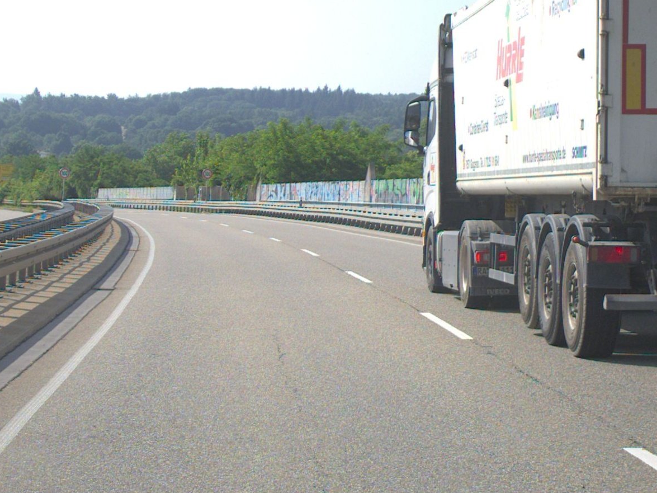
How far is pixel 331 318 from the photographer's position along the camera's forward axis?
71.8ft

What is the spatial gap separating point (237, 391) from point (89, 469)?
4.00m

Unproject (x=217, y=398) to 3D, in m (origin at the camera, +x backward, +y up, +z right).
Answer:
(-13.65, -1.08, -0.79)

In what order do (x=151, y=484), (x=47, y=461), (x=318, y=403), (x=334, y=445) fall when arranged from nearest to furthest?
(x=151, y=484), (x=47, y=461), (x=334, y=445), (x=318, y=403)

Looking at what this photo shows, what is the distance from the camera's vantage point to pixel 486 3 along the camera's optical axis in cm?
2365

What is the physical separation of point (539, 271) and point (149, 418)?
35.2 ft

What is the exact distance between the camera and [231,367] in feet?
52.5

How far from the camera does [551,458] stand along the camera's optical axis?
35.4ft

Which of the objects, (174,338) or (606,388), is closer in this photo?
(606,388)

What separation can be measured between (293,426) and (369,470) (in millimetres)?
1971

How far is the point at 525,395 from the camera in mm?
14042

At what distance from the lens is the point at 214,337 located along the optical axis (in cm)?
1880

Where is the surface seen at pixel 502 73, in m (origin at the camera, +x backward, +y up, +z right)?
(-22.69, 2.03, 2.06)

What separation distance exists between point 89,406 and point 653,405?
3.92 meters

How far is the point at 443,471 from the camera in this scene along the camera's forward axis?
10.3 meters

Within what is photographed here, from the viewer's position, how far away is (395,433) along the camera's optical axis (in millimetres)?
11808

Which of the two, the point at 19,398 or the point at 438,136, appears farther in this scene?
the point at 438,136

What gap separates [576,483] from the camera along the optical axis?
9926 millimetres

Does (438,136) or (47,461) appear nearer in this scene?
(47,461)

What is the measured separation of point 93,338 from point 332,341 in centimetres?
231

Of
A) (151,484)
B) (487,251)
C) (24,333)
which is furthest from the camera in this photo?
(487,251)

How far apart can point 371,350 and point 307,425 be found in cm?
572

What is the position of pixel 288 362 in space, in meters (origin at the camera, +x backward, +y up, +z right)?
(-16.46, -0.99, -0.35)
